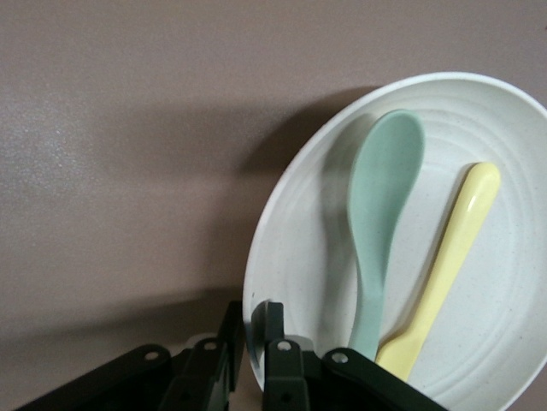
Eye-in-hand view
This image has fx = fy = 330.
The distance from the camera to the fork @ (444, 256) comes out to 18 centimetres.
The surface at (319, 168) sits 16 centimetres from the camera.
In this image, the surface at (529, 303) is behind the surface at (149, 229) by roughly 6 centimetres.
